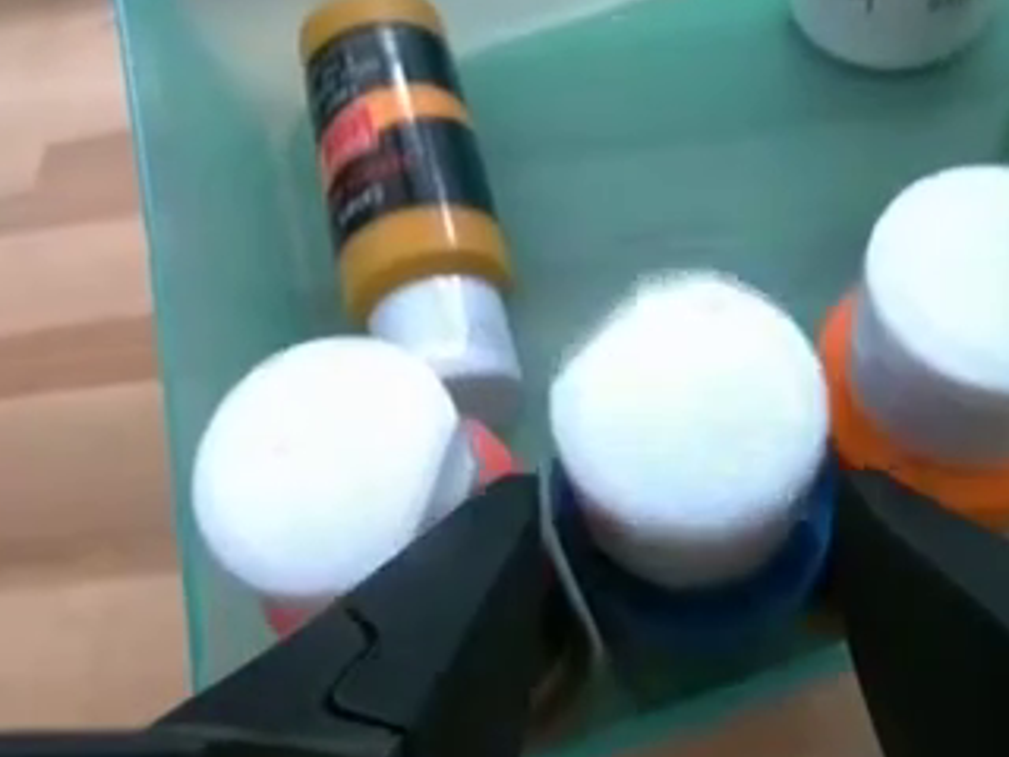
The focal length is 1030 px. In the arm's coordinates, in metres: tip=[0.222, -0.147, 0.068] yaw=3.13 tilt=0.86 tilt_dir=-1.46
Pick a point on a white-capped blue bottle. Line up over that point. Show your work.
White-capped blue bottle: pixel (679, 446)
Going straight down, the gripper lands at: (705, 503)
Offset right in the picture ≈ -0.001 m
Offset up in the picture ≈ 0.000 m
Picture right, in the arm's axes = (cos(yaw), sin(yaw)) = (cos(3.13), sin(3.13)) = (-1.000, 0.012)
Picture up, in the arm's axes = (-sin(yaw), cos(yaw)) = (-0.012, -1.000)
Move = offset right · picture right + offset up · picture up = -0.001 · (-1.000, 0.012) + 0.000 · (-0.012, -1.000) = (0.001, 0.000) m
Target = tip + move = (0.222, -0.147) + (0.001, 0.000) = (0.223, -0.147) m
Distance to move = √(0.001² + 0.000²) = 0.001 m
Lined up already (within 0.02 m)? 0.001 < 0.02, so yes
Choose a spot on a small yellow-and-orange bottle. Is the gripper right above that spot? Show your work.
Small yellow-and-orange bottle: pixel (395, 162)
Going straight down, the gripper lands at: (705, 503)
Offset right in the picture ≈ -0.059 m
Offset up in the picture ≈ 0.088 m
Picture right, in the arm's axes = (cos(yaw), sin(yaw)) = (cos(3.13), sin(3.13)) = (-1.000, 0.012)
Picture up, in the arm's axes = (-sin(yaw), cos(yaw)) = (-0.012, -1.000)
Move = offset right · picture right + offset up · picture up = -0.059 · (-1.000, 0.012) + 0.088 · (-0.012, -1.000) = (0.058, -0.089) m
Target = tip + move = (0.222, -0.147) + (0.058, -0.089) = (0.280, -0.236) m
Distance to move = √(0.058² + (-0.089)²) = 0.106 m
Lined up (within 0.02 m)? 0.106 ≥ 0.02, so no
